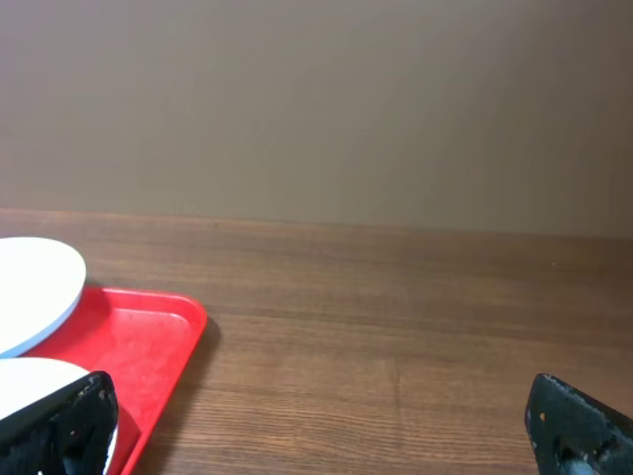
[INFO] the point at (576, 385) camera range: 36 centimetres.
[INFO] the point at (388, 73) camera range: 54 centimetres.
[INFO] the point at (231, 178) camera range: 61 centimetres.
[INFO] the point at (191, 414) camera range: 32 centimetres.
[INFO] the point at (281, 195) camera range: 62 centimetres.
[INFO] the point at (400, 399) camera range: 34 centimetres.
